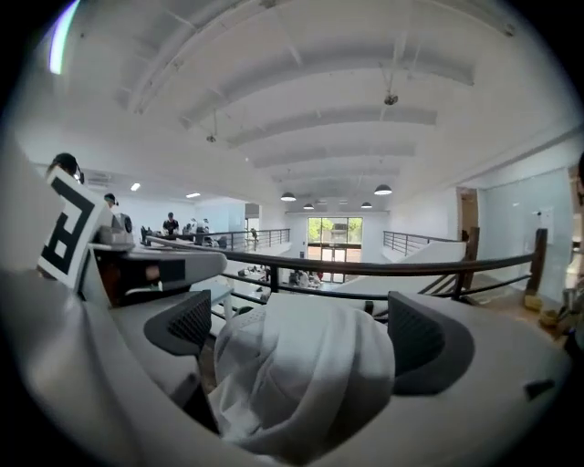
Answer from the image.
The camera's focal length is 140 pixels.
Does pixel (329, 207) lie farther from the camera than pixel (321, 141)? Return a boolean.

true

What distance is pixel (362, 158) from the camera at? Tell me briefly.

About 3.8 m.

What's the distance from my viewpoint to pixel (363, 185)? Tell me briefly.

About 5.5 m.

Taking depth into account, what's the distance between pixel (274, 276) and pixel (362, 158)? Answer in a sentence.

The distance is about 4.4 m.

